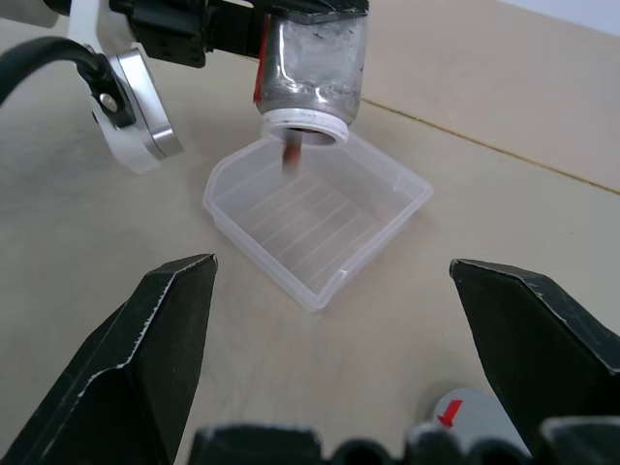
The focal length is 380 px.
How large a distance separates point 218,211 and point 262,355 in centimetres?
9.6

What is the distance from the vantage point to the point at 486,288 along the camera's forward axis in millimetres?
85

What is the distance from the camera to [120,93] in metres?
0.145

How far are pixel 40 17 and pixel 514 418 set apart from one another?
0.249 m

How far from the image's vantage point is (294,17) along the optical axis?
0.171m

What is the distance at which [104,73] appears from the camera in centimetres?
13.8

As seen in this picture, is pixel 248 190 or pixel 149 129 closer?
pixel 149 129

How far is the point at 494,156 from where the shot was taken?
13.96 inches

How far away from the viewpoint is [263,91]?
0.580 ft

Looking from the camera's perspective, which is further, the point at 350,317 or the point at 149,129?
the point at 350,317

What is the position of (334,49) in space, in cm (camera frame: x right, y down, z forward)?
(1.4, -8.3, 17.4)

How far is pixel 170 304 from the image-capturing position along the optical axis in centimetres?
7.0

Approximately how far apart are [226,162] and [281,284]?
0.087 meters

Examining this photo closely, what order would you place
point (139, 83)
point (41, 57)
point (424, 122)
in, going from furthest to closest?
point (424, 122) → point (139, 83) → point (41, 57)

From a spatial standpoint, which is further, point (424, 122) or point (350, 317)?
point (424, 122)

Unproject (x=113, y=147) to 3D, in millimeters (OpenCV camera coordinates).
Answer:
(-80, -35, 158)

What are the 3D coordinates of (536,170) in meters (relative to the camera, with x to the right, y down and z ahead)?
(0.217, -0.058, 0.354)

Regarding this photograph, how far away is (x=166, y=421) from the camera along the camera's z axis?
67 mm

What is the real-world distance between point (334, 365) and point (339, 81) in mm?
148

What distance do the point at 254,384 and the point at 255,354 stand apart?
1.6 centimetres

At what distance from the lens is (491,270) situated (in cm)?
8.3

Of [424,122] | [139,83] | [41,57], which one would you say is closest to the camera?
[41,57]

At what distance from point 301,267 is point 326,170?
3.66 inches
